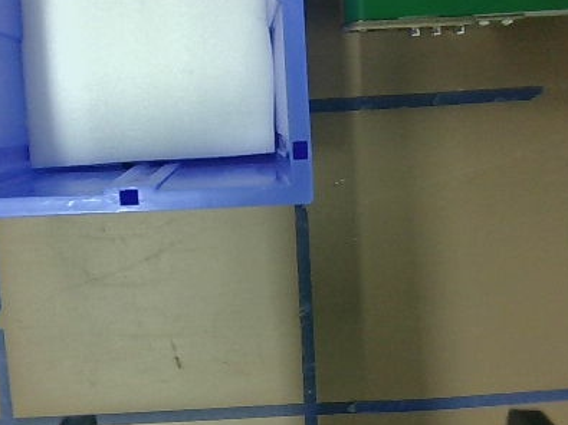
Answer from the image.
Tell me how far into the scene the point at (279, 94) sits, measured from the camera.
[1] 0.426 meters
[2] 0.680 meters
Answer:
1
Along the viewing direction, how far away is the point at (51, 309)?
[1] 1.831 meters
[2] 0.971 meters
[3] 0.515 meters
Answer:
3
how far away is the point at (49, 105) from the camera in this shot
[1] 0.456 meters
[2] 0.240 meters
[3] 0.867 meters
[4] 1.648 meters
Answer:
1
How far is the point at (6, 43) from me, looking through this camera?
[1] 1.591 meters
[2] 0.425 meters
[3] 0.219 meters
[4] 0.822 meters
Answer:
2
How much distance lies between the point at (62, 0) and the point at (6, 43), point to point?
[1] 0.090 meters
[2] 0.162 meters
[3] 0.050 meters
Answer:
3
